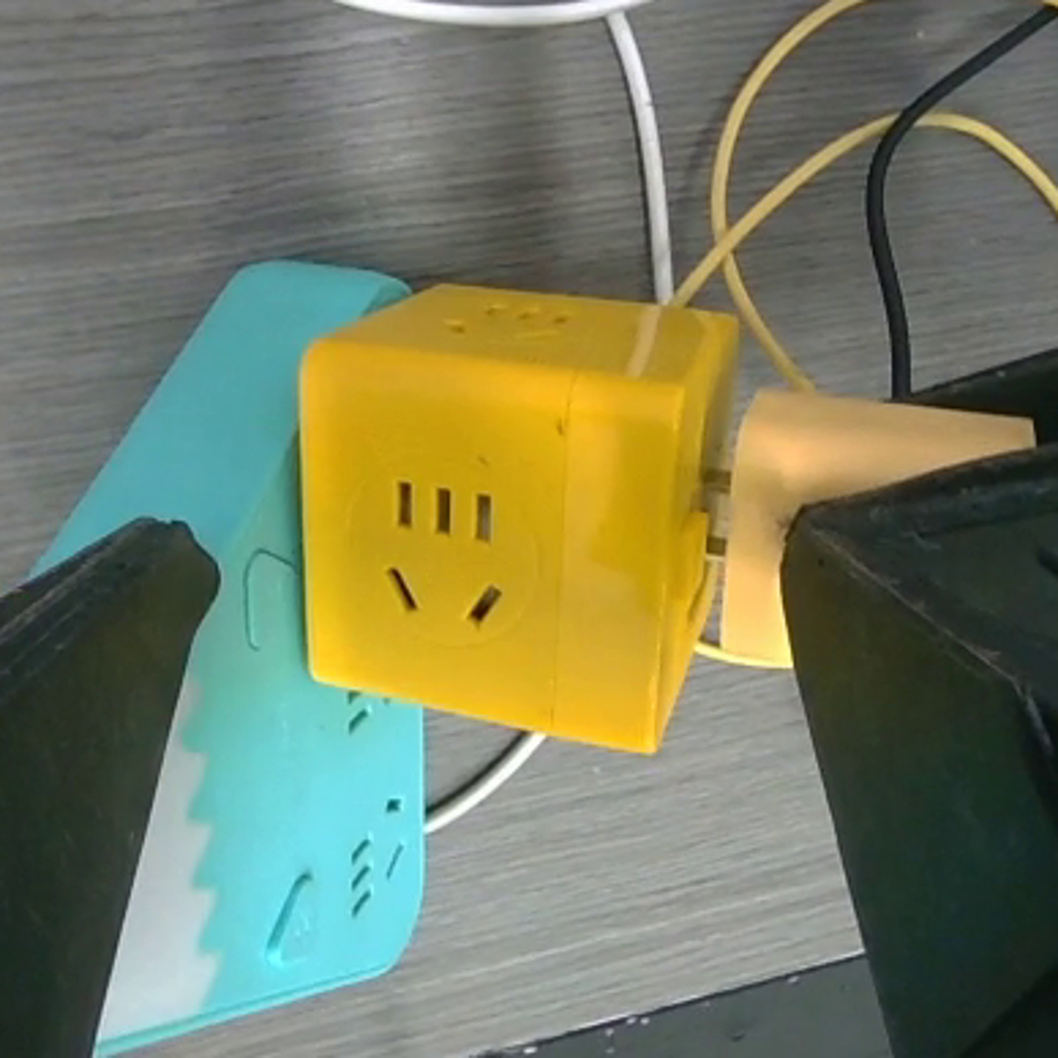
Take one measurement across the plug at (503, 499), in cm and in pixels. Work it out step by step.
True span: about 6.8 cm
Edges: (477, 716), (529, 294)
Span in pixels = sqrt((529 - 477)^2 + (716 - 294)^2) = 425 px
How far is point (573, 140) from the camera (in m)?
0.220
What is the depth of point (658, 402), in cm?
14.2
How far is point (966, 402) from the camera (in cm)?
17.0
